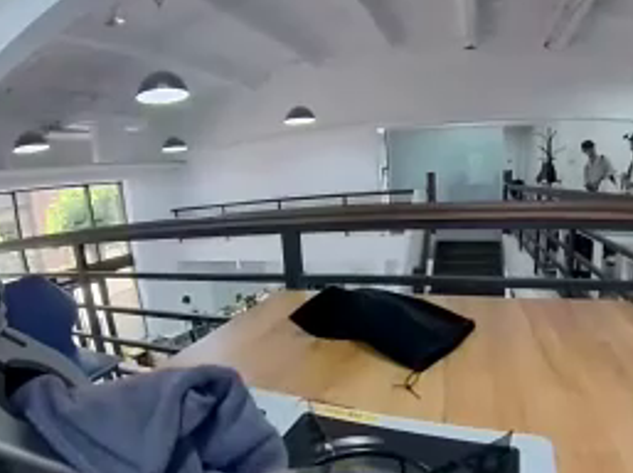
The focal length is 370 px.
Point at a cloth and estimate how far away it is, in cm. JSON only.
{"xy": [139, 424], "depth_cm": 13.6}
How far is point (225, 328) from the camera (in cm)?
84.0
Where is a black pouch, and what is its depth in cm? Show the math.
Location: (378, 323)
Opposite edges: (319, 292), (447, 356)
Size in pixels = √((447 - 319)² + (356 - 292)²) = 143 px
Physical size ≈ 27.8 cm
Distance from the camera = focal length · physical size / size in pixels = 370 · 27.8 / 143 = 71.9 cm
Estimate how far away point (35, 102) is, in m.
4.232
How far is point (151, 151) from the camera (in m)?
5.981
